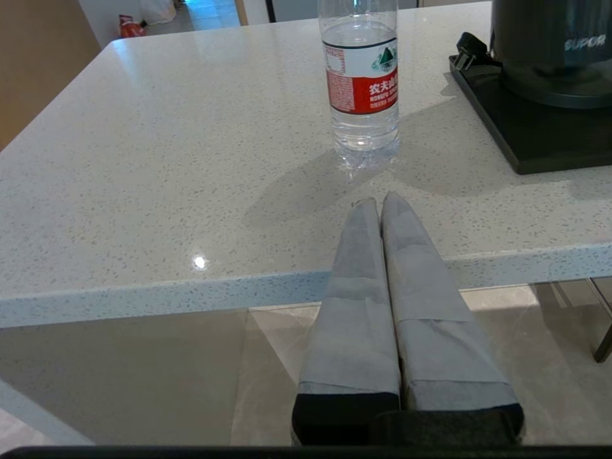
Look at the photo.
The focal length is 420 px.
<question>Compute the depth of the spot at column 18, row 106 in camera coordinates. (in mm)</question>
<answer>About 1614 millimetres from the camera.</answer>
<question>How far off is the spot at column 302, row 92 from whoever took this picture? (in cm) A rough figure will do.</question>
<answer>52 centimetres, roughly.</answer>
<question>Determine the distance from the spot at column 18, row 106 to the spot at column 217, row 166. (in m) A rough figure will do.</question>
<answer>Roughly 1.59 metres in a straight line.</answer>
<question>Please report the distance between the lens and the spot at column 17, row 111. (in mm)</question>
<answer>About 1604 millimetres.</answer>
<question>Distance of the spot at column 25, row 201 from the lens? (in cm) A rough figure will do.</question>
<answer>42 centimetres from the camera.</answer>
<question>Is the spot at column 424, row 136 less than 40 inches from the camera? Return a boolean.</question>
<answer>True</answer>
